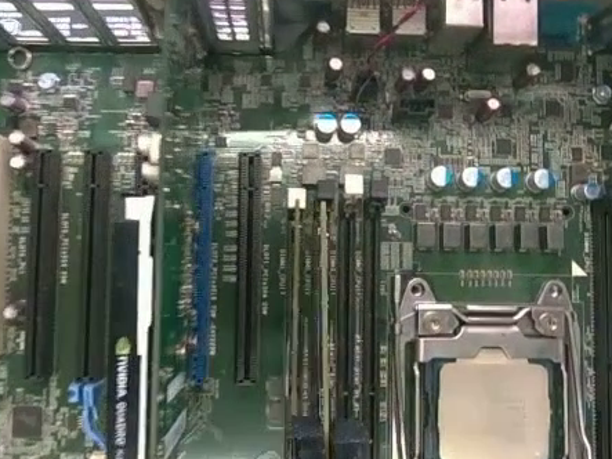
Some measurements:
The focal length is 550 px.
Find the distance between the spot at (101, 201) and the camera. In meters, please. Estimated at 0.212 m.
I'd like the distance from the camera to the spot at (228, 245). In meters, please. Estimated at 0.219 m.
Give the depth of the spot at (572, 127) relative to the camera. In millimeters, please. It's 229 mm away.
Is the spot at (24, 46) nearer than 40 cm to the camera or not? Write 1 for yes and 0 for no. 1
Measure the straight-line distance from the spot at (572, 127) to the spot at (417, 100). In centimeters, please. Close to 6.7 cm.
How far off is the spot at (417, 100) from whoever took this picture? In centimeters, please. I'd say 22.0 cm.
